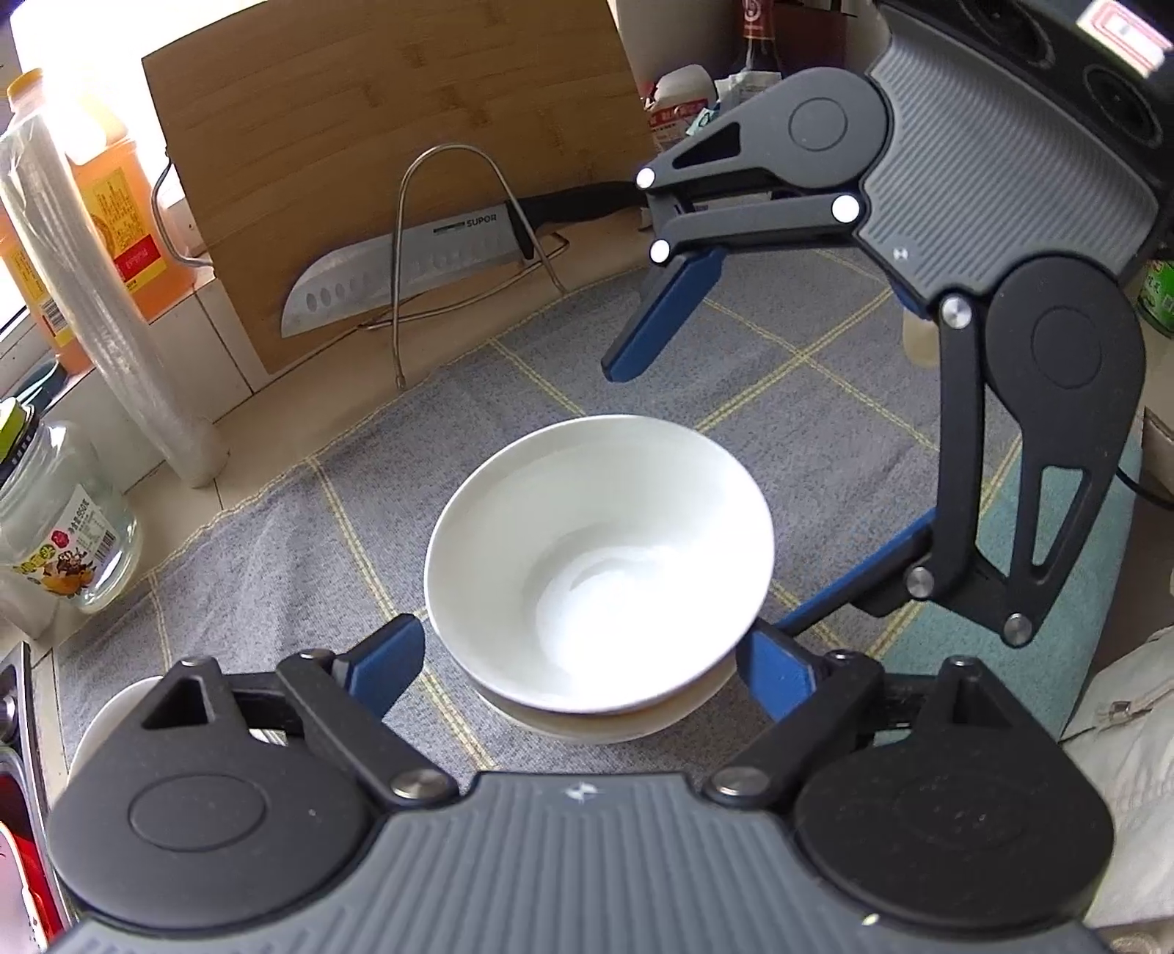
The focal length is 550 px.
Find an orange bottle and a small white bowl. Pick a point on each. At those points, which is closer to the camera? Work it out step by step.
Orange bottle: pixel (161, 273), depth: about 29.2 cm
Small white bowl: pixel (601, 561), depth: about 19.0 cm
Depths: 19.0 < 29.2
Closer to the camera: small white bowl
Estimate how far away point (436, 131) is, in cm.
30.7
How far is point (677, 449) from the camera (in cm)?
18.4
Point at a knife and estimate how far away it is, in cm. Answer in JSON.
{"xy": [348, 282], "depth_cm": 31.6}
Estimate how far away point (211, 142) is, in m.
0.228
